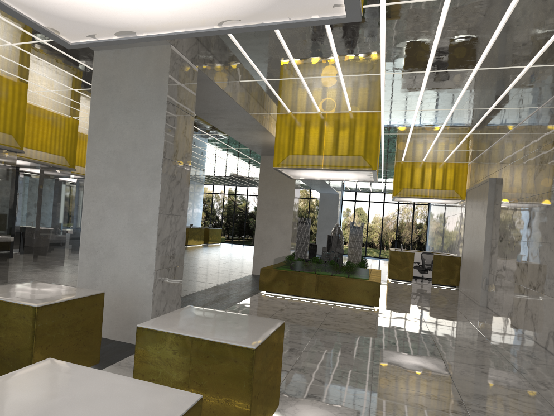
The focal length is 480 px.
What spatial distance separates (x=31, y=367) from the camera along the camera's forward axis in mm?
3133

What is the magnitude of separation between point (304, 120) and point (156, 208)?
28.2 ft

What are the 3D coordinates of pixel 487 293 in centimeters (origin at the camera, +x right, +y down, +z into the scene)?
(716, 305, 1908)

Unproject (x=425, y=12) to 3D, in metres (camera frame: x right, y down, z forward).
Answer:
(2.29, -3.12, 8.48)

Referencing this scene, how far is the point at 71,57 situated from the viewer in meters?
10.5

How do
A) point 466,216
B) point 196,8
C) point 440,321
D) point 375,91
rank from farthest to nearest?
point 466,216 → point 440,321 → point 375,91 → point 196,8

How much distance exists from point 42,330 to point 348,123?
12.1 metres

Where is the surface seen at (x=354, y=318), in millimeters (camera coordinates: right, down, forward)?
(1967, 2941, 13497)

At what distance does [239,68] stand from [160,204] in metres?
4.60

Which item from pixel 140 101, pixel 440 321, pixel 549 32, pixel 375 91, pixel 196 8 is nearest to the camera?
pixel 196 8

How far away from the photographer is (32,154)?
1526cm

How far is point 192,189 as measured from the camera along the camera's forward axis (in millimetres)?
46161

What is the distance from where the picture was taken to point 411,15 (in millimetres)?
8573

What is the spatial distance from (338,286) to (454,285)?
440 inches

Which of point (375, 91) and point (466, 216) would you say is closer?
point (375, 91)

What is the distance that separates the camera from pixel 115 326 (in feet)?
27.0

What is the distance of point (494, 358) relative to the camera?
1084 centimetres

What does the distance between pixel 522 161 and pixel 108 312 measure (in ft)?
42.2

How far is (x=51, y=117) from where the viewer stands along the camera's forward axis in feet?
53.2

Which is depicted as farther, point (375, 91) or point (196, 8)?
point (375, 91)

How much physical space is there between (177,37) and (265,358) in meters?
3.43

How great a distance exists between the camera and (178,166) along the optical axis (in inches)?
350

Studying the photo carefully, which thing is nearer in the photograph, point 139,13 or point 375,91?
point 139,13
